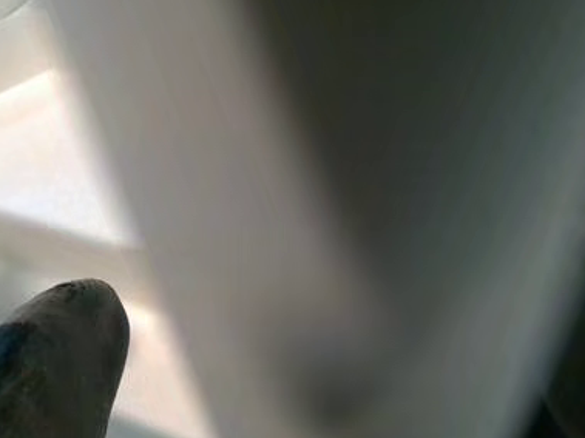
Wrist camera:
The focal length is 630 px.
From the lens, pixel (65, 400) is about 7.0 centimeters away.
The estimated depth of pixel (389, 6) from the camera is 4.6 centimeters.
The direct distance between pixel (65, 400) and pixel (104, 316) works out to 1.1 centimeters.
Relative to the camera, pixel (54, 386) sits at a depth of 6.7 centimeters.
Going straight from pixel (53, 417) to pixel (256, 33) covers 4.9 centimeters.
In terms of distance to the camera, between pixel (256, 33) and pixel (53, 417) the larger belongs to pixel (53, 417).
Of pixel (375, 125) and pixel (104, 316), the camera is farther from pixel (104, 316).
